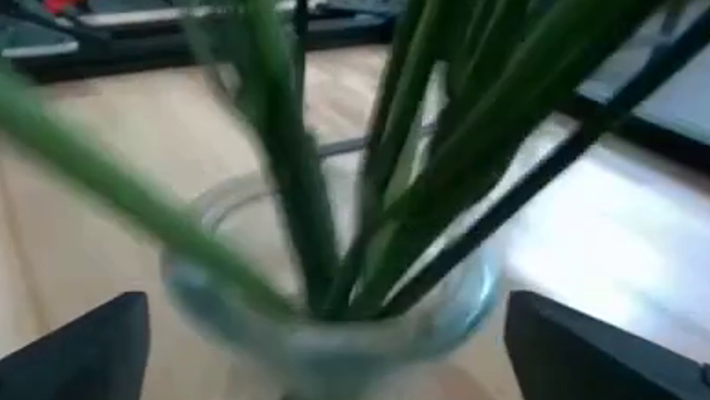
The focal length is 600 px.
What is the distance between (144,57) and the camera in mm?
430

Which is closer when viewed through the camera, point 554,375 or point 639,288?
point 554,375

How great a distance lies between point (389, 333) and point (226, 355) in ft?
0.356

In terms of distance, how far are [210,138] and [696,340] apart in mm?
255

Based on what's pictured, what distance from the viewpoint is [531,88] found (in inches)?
2.94

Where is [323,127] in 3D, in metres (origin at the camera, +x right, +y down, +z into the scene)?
(-0.020, -0.045, 0.373)

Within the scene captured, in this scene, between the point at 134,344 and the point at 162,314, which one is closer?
the point at 134,344

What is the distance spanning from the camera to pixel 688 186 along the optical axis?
1.123ft

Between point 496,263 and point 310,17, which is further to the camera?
point 310,17

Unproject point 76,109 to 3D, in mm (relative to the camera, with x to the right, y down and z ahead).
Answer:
(-179, -58, 366)

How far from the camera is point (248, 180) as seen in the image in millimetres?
304

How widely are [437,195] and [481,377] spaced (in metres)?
0.131

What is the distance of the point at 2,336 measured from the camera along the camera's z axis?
0.191 m

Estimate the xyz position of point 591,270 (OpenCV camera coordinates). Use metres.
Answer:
(0.098, 0.030, 0.262)

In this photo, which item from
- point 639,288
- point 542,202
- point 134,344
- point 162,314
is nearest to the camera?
point 134,344

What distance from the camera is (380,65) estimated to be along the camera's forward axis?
49.1 centimetres

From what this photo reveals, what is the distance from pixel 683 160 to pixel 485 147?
0.334 m

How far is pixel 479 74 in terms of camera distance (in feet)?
0.266

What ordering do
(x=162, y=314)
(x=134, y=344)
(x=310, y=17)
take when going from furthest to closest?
(x=310, y=17) > (x=162, y=314) > (x=134, y=344)

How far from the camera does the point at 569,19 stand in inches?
2.75

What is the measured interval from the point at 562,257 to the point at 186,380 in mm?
168

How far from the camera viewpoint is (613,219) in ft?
0.997

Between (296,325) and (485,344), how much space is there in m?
0.130
